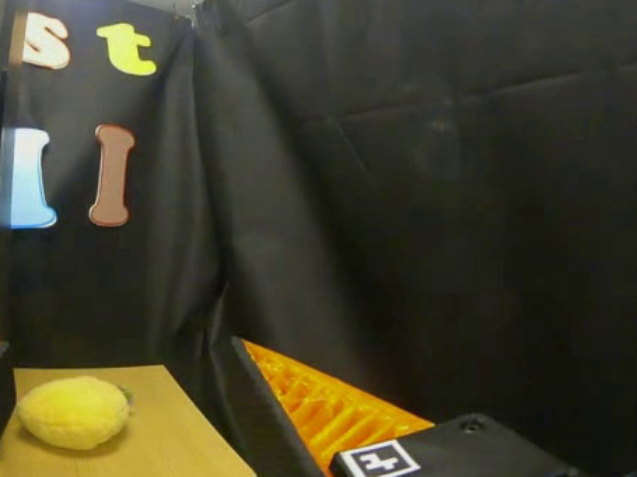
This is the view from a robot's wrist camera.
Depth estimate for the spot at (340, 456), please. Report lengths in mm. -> 95
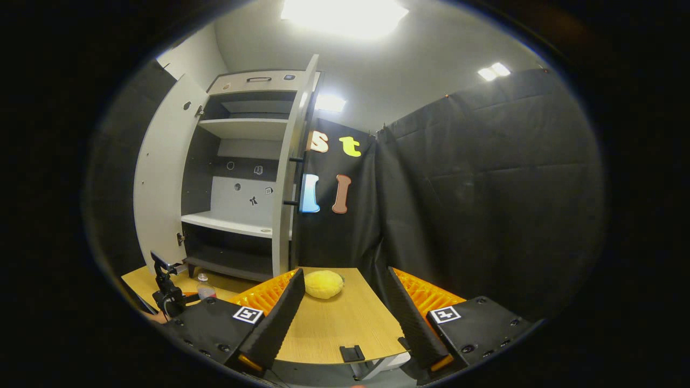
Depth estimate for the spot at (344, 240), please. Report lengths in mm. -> 1250
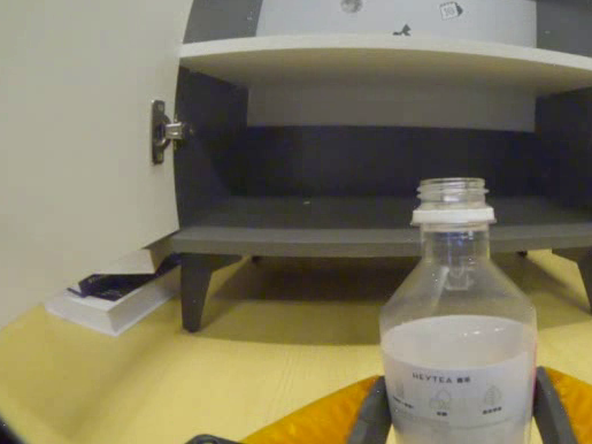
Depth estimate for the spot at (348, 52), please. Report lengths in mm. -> 311
